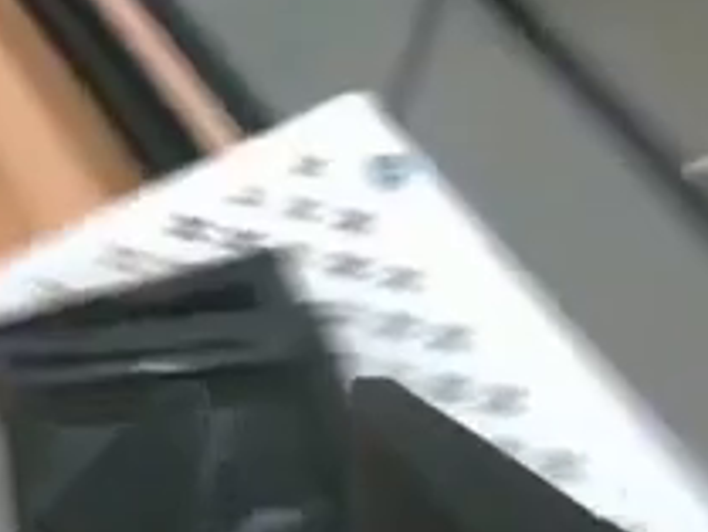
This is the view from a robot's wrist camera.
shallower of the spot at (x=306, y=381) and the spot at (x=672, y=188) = spot at (x=306, y=381)
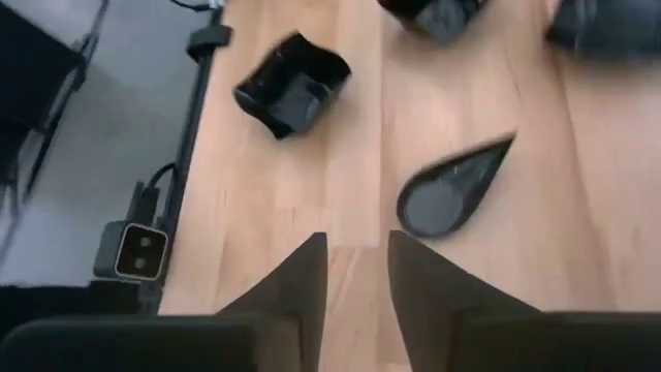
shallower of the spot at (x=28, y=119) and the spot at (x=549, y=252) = spot at (x=549, y=252)
